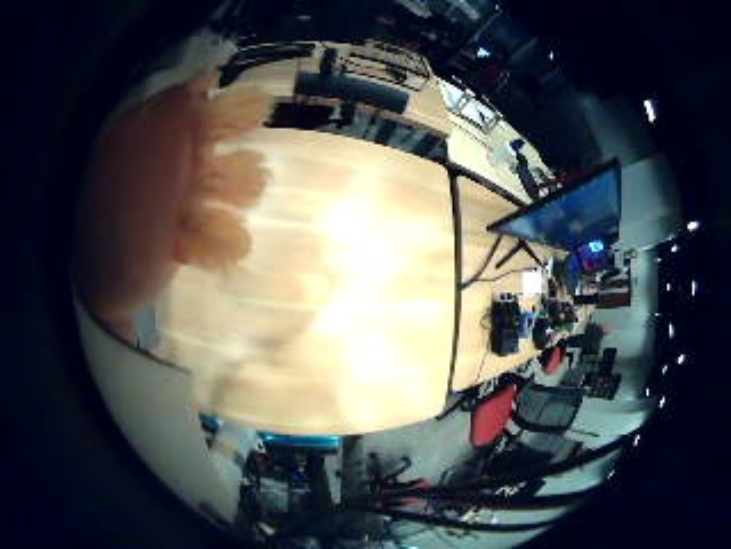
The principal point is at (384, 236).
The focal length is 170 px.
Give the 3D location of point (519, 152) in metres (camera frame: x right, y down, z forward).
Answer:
(0.899, -0.636, 0.806)

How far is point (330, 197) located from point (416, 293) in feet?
0.965

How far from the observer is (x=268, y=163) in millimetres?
329

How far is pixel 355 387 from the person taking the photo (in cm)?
30.3

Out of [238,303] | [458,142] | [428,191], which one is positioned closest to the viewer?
[238,303]

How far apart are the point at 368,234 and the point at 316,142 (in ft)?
0.904

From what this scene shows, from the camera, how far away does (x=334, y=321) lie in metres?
0.321

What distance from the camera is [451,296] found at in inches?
16.37

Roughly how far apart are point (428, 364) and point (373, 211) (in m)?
0.393

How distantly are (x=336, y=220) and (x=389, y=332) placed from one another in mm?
268

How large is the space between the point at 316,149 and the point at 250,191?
0.611 feet

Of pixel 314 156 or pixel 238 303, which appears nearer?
pixel 238 303

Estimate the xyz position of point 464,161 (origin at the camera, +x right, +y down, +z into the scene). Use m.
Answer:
(0.339, -0.359, 0.596)

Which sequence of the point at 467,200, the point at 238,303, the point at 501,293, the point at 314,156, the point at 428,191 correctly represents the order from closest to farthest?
the point at 238,303 < the point at 314,156 < the point at 428,191 < the point at 501,293 < the point at 467,200

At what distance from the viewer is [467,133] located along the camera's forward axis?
656 mm

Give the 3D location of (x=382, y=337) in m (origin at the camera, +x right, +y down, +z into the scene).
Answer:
(0.004, 0.186, 0.344)

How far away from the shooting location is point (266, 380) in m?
0.251

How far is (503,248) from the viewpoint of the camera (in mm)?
588

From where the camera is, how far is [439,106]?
47.0cm

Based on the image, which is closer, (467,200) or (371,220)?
(371,220)

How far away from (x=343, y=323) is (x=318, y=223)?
0.214 metres

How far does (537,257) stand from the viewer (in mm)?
669

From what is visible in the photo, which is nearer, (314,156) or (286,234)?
(286,234)
